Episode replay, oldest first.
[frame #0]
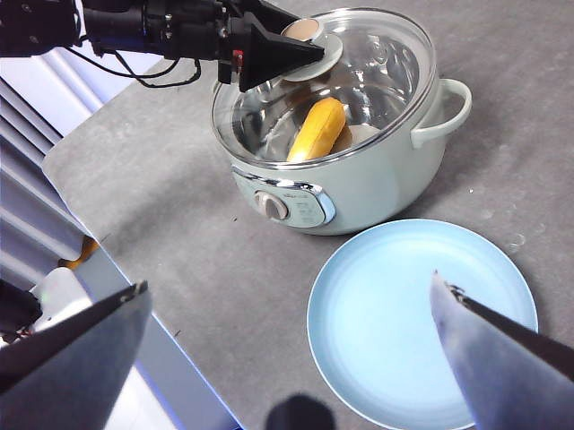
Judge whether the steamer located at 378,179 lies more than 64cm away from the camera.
No
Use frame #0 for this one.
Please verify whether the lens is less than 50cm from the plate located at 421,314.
Yes
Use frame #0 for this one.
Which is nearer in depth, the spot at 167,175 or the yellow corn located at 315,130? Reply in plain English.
Closer: the yellow corn located at 315,130
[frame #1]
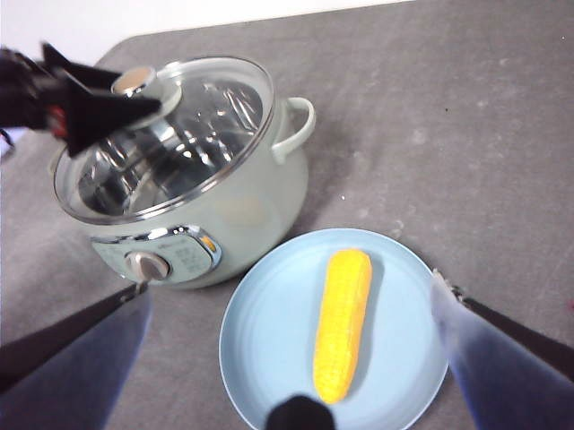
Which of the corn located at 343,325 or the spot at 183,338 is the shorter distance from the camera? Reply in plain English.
The corn located at 343,325.
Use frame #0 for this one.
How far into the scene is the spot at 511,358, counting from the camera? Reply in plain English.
The depth is 9.4cm.
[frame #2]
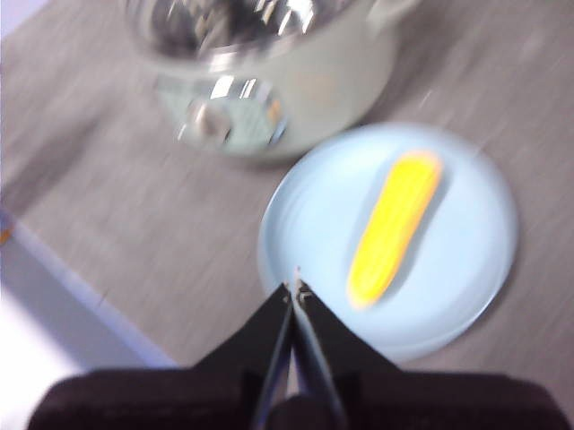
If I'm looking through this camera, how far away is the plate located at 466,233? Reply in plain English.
Looks like 33.5cm.
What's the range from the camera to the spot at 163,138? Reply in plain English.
Its depth is about 48.5cm.
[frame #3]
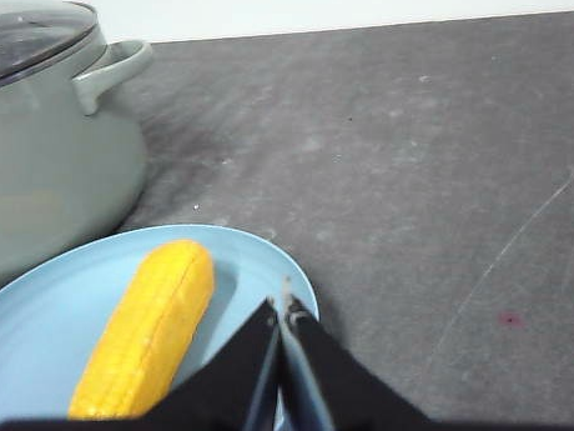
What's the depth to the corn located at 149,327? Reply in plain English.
I'd estimate 26.7cm.
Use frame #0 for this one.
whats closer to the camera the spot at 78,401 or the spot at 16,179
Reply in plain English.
The spot at 78,401, by the look of it.
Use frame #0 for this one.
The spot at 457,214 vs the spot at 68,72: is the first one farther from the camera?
No
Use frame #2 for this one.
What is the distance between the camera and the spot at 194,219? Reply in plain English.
Close to 41.3cm.
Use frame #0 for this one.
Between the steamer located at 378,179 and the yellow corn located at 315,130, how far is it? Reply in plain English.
11.6cm or so.
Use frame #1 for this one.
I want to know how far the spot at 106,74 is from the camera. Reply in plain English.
Somewhere near 39.7cm.
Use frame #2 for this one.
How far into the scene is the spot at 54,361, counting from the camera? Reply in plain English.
The depth is 37.1cm.
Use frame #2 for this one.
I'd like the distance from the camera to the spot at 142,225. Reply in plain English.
That's 42.4cm.
